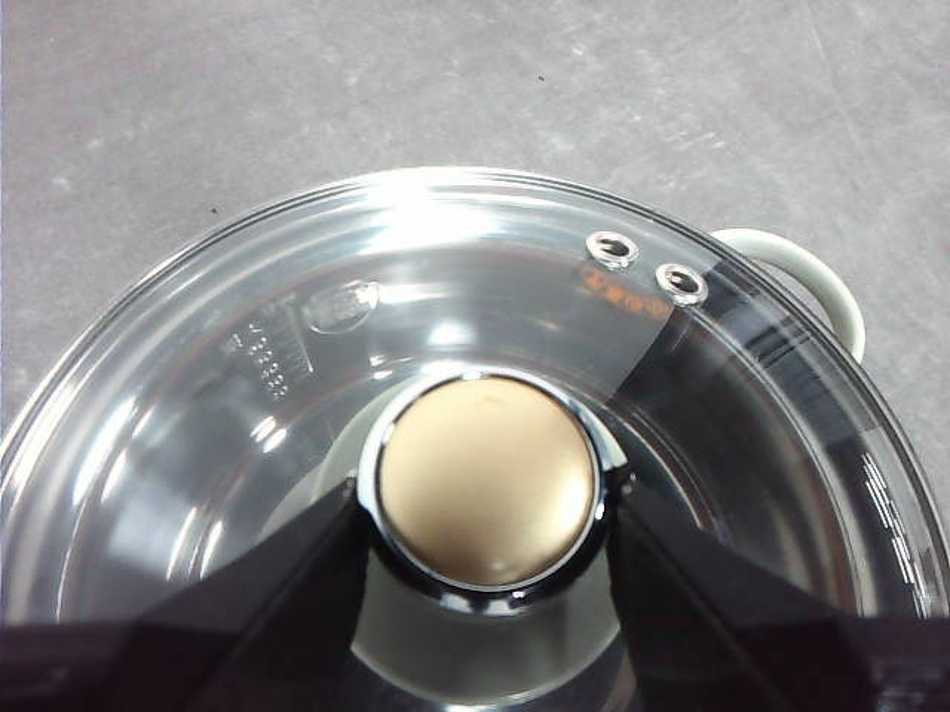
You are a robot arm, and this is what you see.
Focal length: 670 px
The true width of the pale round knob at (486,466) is 3.5 centimetres.
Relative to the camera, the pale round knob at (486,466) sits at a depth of 11.0 centimetres.
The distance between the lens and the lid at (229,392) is 18.5 centimetres.
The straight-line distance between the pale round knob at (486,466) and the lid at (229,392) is 10.3 centimetres.
